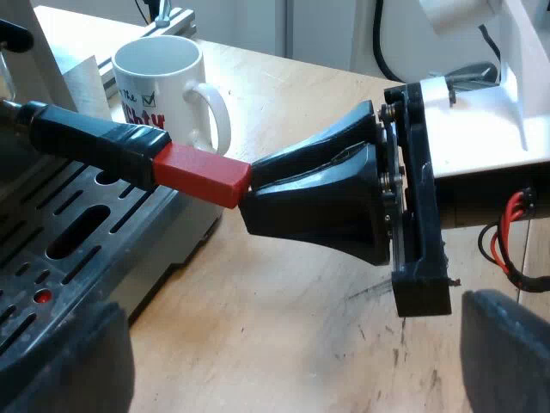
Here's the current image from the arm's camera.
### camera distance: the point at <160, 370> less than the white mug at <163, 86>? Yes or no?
yes

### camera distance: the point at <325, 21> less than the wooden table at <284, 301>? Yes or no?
no

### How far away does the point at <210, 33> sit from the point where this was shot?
about 143.0 centimetres

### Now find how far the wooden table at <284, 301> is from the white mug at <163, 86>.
about 21.4 centimetres

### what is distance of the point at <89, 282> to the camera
about 32.9 centimetres

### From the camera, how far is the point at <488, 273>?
about 41.3 centimetres

